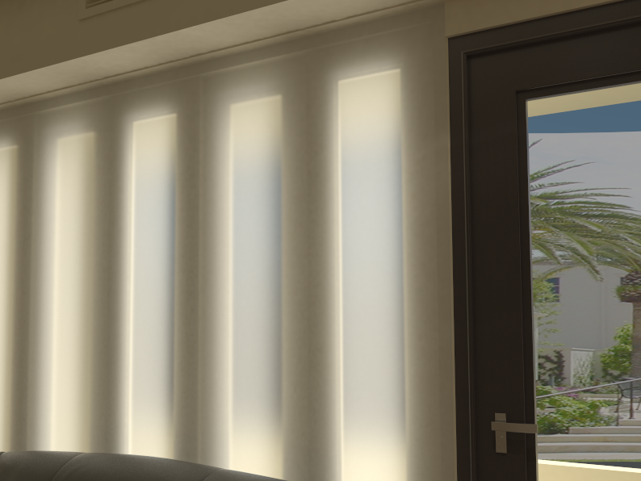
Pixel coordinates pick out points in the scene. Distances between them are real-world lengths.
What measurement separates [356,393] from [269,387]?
1.29 ft

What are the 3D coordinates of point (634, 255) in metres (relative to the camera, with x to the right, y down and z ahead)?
(0.99, 0.05, 2.23)

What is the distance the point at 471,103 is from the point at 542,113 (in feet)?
0.81

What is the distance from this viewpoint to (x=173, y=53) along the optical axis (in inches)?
122

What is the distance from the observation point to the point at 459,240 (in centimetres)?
248

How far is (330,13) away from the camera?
269cm

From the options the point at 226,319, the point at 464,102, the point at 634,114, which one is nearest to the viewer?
the point at 634,114

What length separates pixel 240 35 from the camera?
2.90 meters

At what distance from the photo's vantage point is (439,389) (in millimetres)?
2446

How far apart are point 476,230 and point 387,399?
68 centimetres

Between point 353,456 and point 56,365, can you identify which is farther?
point 56,365

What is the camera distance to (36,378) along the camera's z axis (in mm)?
3544

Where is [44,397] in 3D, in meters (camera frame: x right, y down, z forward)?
(-1.34, 0.76, 3.50)

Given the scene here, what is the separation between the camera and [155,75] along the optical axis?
330cm

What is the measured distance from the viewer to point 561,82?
7.77 ft

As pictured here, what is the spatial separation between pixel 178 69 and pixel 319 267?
3.83 feet

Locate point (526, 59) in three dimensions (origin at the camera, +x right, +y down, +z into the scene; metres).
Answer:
(0.70, -0.62, 2.44)

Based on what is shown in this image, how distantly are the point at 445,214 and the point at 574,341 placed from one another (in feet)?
2.00

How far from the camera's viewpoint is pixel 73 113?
3.57 meters

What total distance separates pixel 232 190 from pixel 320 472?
119 centimetres

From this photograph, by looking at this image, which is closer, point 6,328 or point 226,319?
point 226,319

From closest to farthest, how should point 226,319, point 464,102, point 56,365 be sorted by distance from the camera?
point 464,102 < point 226,319 < point 56,365

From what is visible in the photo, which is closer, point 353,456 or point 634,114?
point 634,114
